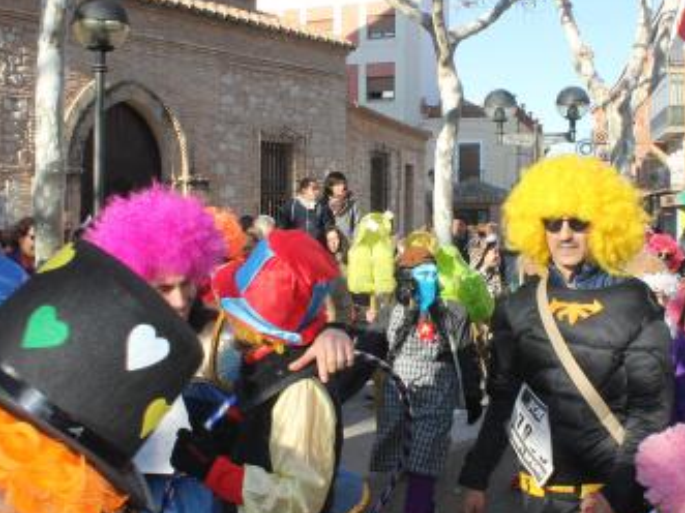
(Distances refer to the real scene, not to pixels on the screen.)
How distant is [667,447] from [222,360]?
1.50m

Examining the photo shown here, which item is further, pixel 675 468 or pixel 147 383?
pixel 675 468

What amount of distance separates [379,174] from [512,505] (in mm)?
20038

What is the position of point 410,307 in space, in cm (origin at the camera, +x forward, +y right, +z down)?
(648, 44, 33)

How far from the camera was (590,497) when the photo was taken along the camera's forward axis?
325 cm

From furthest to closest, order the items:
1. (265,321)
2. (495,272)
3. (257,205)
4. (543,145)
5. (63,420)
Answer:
(257,205) → (543,145) → (495,272) → (265,321) → (63,420)

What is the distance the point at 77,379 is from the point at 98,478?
158mm

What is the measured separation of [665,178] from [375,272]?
59951 mm

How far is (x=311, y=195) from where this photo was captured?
11165mm

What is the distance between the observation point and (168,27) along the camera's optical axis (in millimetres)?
17553

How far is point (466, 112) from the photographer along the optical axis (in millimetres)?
60784

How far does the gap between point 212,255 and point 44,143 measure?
499cm

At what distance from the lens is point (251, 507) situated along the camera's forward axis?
2482 millimetres

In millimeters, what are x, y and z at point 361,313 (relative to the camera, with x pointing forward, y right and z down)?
(11475, 215, 644)

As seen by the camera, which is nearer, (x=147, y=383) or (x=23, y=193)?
(x=147, y=383)

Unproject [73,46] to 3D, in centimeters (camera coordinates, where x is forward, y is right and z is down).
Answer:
(1589, -408, -320)

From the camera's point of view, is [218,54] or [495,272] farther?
[218,54]

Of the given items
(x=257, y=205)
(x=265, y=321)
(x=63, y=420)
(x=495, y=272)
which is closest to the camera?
(x=63, y=420)

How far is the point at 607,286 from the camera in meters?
3.49

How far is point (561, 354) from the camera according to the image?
339cm

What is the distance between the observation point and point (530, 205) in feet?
12.8

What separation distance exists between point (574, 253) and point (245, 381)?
143 centimetres

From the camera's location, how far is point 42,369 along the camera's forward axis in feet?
4.88
